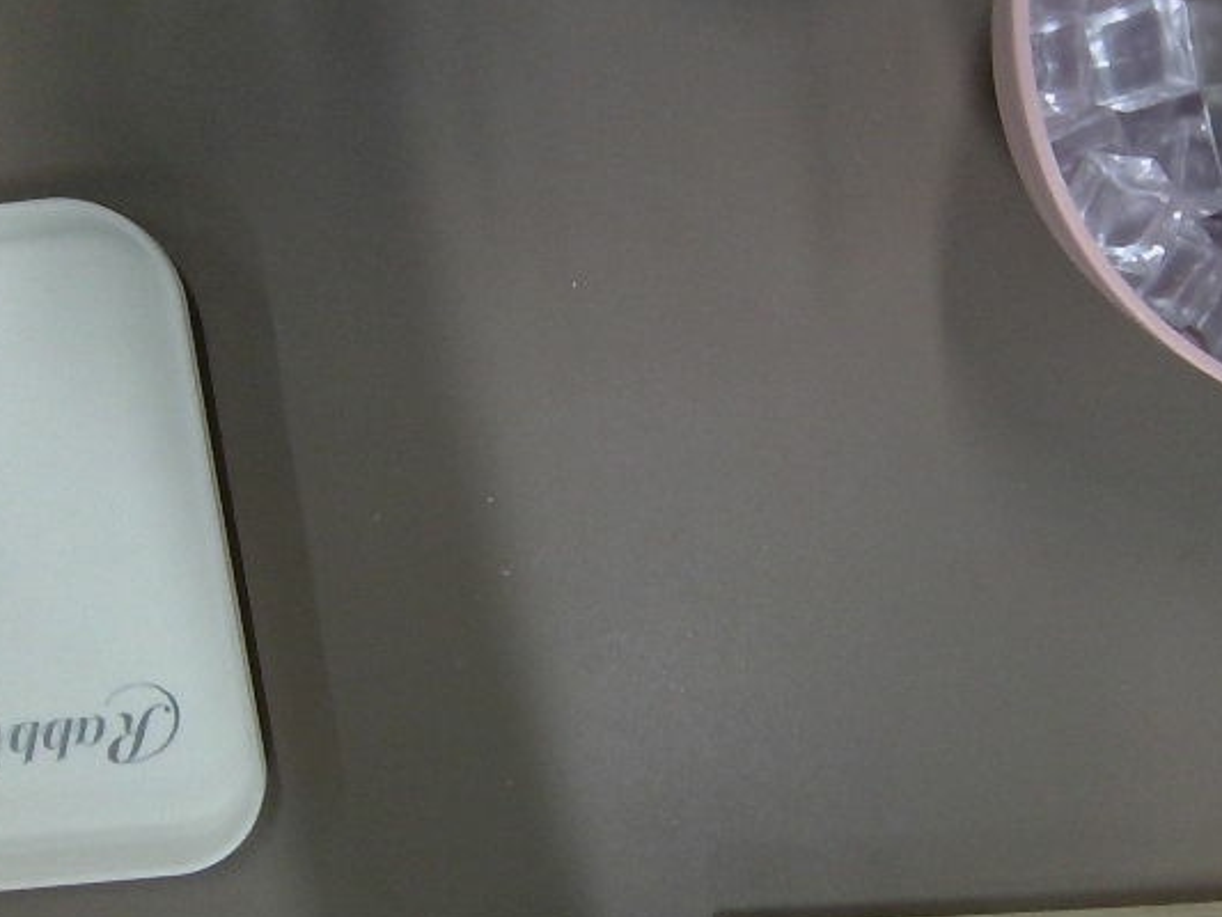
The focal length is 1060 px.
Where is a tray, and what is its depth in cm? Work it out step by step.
Position in the image: (51, 555)
Endpoints: (89, 205), (89, 883)
Span in pixels = 883 - 205 = 678 px
Physical span ≈ 23.2 cm
Depth = focal length · physical span / span in pixels = 1060 · 23.2 / 678 = 36.3 cm
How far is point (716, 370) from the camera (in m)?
0.345
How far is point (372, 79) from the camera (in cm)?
32.9
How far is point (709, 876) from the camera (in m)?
0.372
